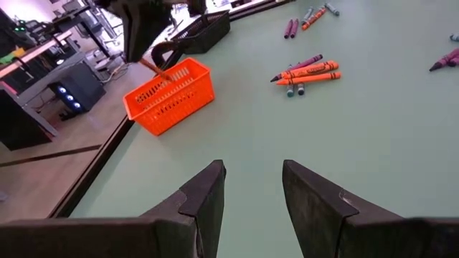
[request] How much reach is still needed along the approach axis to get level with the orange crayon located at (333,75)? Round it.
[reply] 0.25 m
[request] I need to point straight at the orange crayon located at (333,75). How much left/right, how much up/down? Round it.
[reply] right by 0.14 m, then up by 0.02 m
